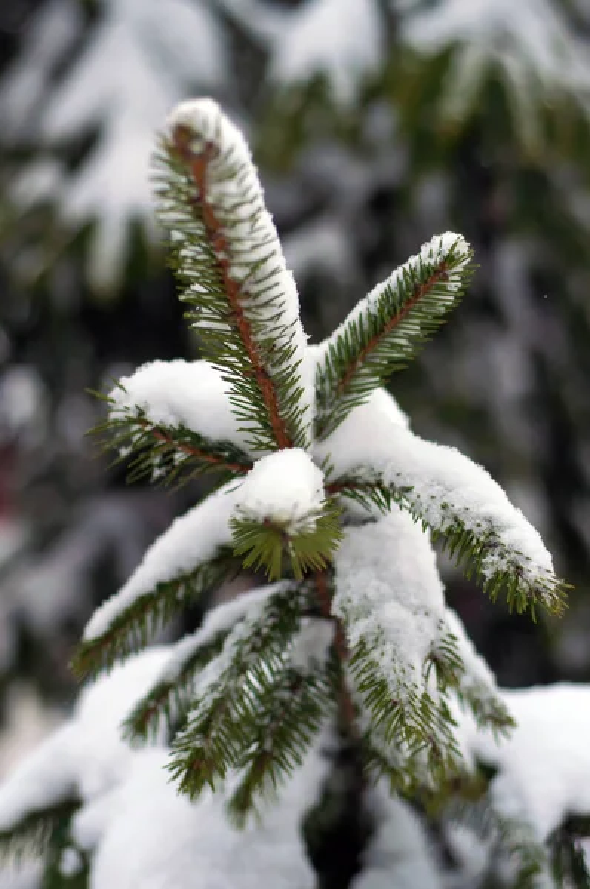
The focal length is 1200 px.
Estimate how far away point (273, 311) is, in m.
0.473
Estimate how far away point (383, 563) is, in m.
0.559
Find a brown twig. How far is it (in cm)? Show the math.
Position in the image: (224, 268)
Edge pixels: (183, 126), (283, 446)
Apparent span = sqrt((283 - 183)**2 + (446 - 126)**2) = 335 px
Real span ~ 12.1 cm
Distance from the camera = focal length * real span / apparent span = 1200 * 12.1 / 335 = 43.3 cm
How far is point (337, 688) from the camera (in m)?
0.619
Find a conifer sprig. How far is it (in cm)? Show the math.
Position in the image: (233, 274)
Edge pixels: (186, 105), (286, 446)
Apparent span = sqrt((286 - 186)**2 + (446 - 105)**2) = 355 px
Real span ~ 13.4 cm
Distance from the camera = focal length * real span / apparent span = 1200 * 13.4 / 355 = 45.3 cm
